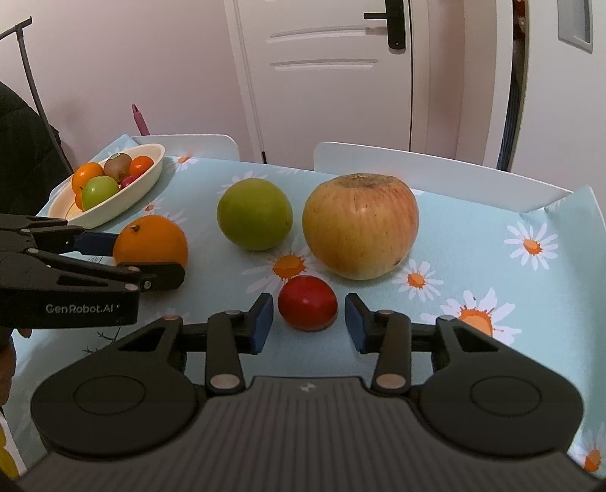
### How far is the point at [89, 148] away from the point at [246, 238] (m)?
0.884

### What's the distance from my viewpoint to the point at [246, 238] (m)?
0.198

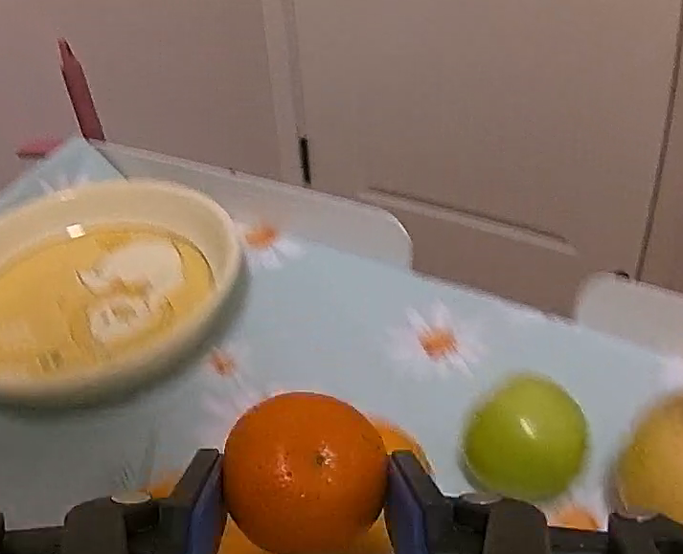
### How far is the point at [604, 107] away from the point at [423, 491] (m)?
1.209

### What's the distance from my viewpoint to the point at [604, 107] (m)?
1.184

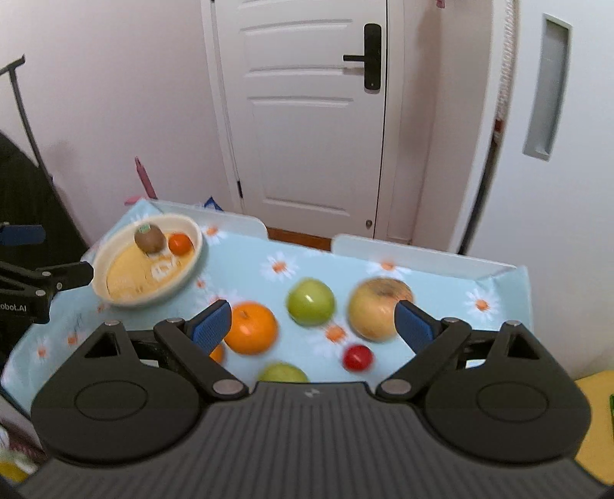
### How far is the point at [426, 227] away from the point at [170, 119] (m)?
1.084

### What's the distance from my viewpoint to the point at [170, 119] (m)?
1.042

